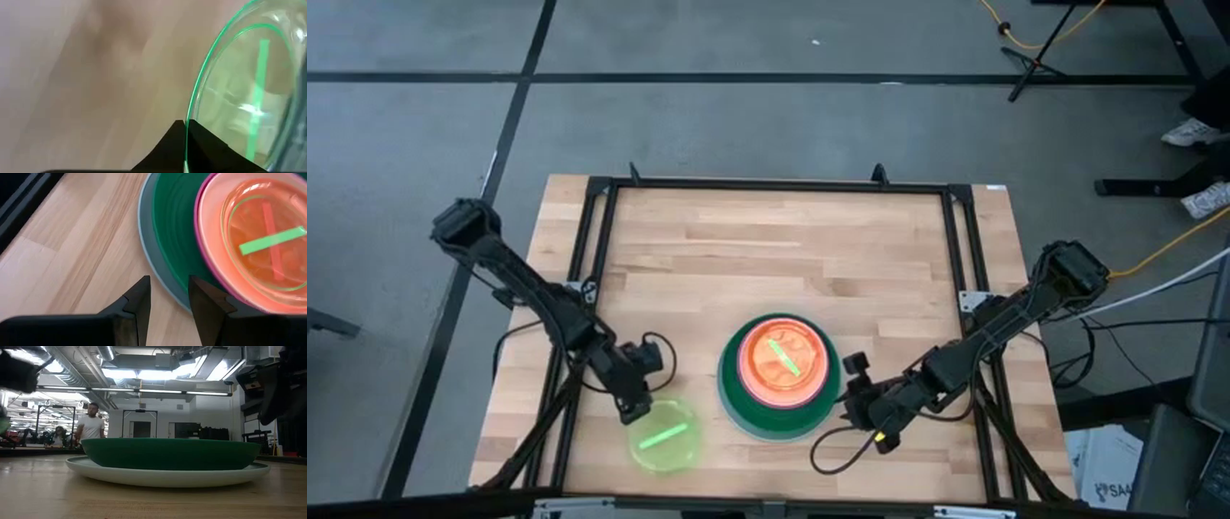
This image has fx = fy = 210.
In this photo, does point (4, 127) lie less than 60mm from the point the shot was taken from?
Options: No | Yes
No
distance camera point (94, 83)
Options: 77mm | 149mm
149mm
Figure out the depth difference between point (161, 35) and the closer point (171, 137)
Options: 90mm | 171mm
90mm
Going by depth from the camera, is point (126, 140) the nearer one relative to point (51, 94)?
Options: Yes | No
No
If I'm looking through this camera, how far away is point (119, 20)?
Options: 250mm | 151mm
151mm
